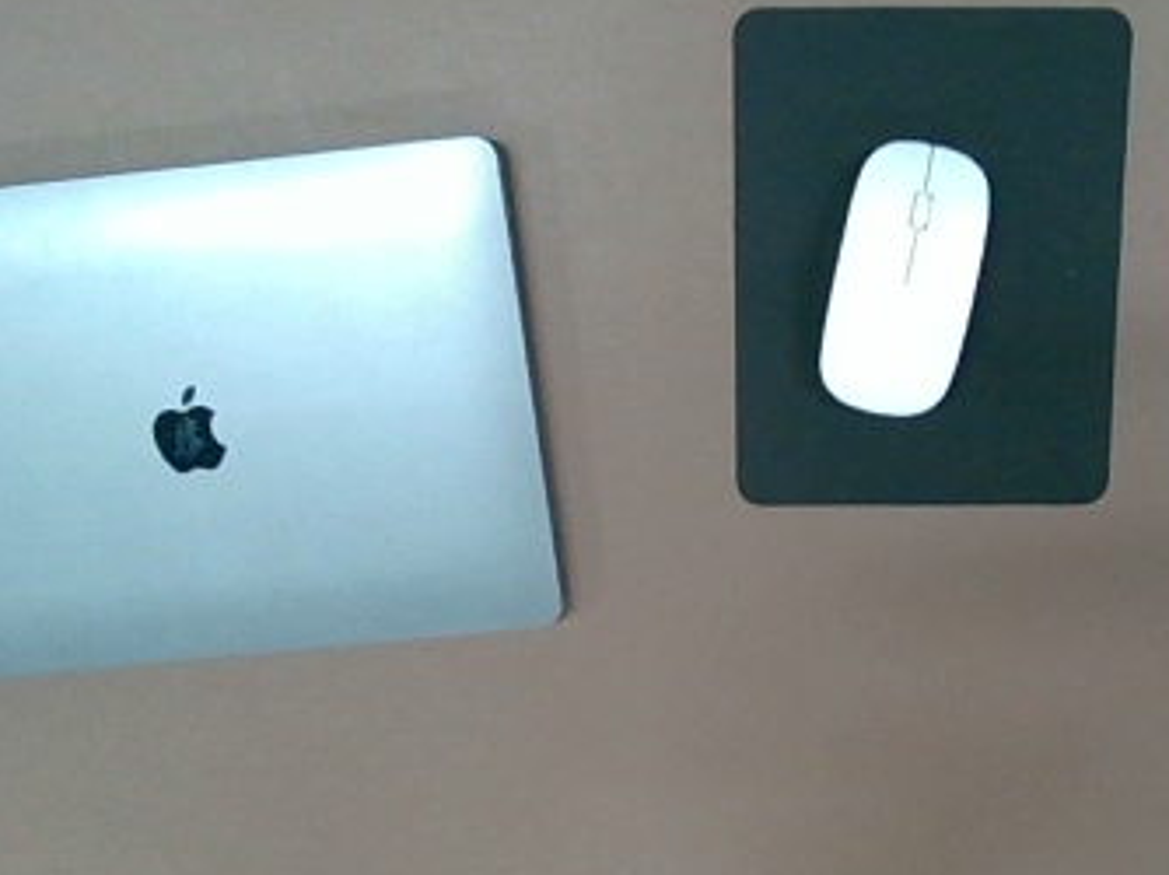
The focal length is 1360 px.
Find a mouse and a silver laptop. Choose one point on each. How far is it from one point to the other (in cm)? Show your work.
Mouse: pixel (911, 246), depth ~ 55.2 cm
Silver laptop: pixel (190, 411), depth ~ 58.3 cm
Offset across the image ~ 31.4 cm
Depth offset = 58.3 - 55.2 = 3.1 cm
Straight-line distance = sqrt(offset across the image**2 + depth offset**2) = sqrt(31.4**2 + 3.1**2) = 31.6 cm
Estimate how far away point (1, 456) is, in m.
0.589
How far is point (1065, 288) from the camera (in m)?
0.582
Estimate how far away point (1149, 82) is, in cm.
56.2
